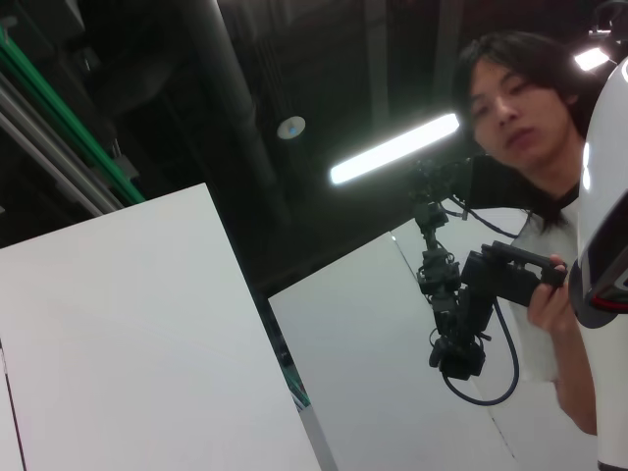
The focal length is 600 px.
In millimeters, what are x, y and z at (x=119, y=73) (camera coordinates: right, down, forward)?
(-791, -695, 2534)

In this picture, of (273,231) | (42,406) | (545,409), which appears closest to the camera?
(42,406)

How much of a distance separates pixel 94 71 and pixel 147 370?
200.7cm

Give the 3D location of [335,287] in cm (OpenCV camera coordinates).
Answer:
(7.6, 13.7, 163.4)

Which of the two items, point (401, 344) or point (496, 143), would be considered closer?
point (496, 143)

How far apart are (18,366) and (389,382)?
34.78 inches

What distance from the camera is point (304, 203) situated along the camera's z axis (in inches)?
164.60

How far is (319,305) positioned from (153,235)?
2.446 feet

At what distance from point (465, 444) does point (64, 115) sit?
67.56 inches

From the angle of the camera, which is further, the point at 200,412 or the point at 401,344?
the point at 401,344

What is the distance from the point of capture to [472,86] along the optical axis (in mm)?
990

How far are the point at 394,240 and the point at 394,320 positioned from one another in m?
0.23

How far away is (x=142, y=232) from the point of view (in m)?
0.95

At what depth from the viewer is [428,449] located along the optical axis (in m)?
1.36

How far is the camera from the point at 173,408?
857mm

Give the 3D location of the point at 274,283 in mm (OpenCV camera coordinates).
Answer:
(-219, 297, 3928)

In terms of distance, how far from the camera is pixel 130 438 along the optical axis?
32.80 inches

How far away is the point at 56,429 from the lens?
0.82m

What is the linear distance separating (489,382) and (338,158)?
10.242 feet

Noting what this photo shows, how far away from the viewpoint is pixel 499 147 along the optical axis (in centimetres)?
100.4

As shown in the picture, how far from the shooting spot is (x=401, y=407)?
142.0 cm

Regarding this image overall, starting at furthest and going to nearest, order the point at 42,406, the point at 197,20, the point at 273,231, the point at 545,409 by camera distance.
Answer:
the point at 273,231
the point at 197,20
the point at 545,409
the point at 42,406

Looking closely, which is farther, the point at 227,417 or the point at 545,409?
the point at 545,409
